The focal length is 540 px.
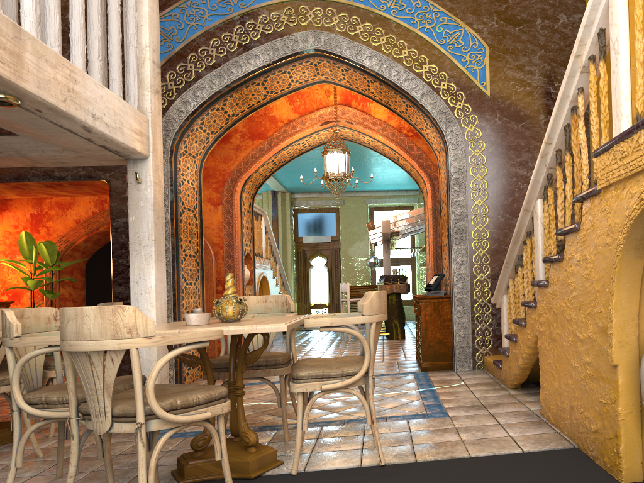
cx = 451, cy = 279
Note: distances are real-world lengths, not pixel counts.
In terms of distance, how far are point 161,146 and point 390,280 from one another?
23.0ft

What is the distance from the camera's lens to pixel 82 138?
13.7 feet

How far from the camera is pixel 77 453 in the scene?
2817mm

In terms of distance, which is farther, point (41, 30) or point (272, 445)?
point (41, 30)

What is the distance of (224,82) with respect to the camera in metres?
6.91

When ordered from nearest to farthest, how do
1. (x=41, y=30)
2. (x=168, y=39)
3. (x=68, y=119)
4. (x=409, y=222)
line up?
1. (x=68, y=119)
2. (x=41, y=30)
3. (x=168, y=39)
4. (x=409, y=222)

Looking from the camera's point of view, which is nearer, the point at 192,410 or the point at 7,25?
the point at 192,410

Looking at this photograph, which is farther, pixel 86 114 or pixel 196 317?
pixel 86 114

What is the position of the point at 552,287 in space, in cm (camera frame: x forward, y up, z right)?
(427, -6, 81)

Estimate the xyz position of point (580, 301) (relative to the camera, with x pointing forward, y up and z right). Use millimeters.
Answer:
(3682, -149, 889)

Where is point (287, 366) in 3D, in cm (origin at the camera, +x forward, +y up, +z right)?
(437, -70, -133)

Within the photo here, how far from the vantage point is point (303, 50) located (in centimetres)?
715

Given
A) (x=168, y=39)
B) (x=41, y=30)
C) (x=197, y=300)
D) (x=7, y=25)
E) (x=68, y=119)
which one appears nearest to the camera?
(x=7, y=25)

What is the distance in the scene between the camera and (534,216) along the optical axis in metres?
4.90

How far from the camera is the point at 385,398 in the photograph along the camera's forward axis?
5743mm

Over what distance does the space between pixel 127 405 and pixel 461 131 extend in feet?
18.7

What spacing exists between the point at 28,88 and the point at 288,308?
2.38 meters

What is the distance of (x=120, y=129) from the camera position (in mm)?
4345

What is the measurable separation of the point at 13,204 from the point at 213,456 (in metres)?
9.11

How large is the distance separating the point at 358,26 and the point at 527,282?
14.5ft

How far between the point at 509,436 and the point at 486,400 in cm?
125

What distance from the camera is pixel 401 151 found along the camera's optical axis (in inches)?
410

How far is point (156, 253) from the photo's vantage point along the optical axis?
194 inches
